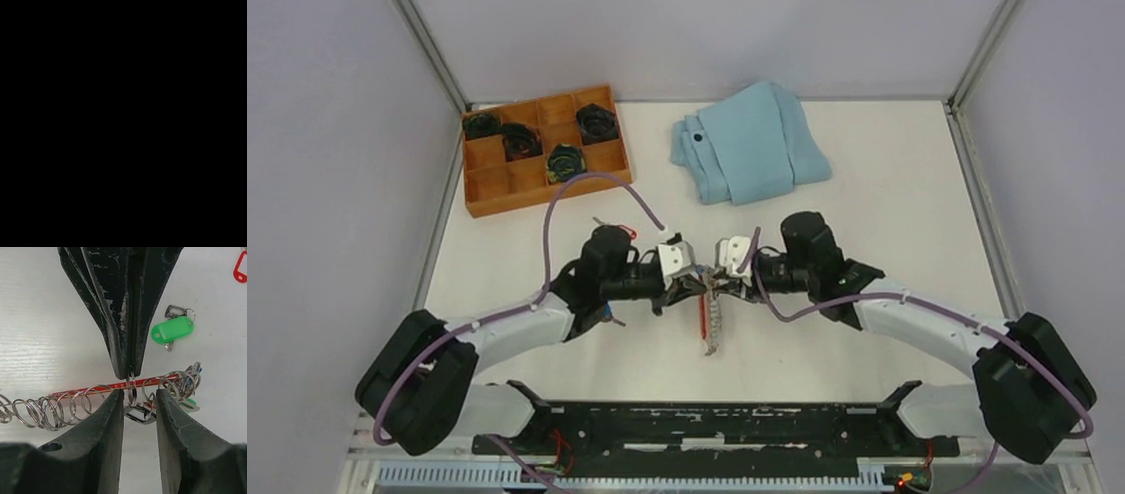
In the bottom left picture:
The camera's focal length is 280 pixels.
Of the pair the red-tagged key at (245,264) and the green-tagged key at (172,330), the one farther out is the red-tagged key.
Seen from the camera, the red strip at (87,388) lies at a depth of 0.26 m.
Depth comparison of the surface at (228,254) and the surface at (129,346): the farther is the surface at (228,254).
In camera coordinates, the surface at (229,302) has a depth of 0.31 m.
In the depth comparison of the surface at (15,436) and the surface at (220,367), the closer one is the surface at (15,436).
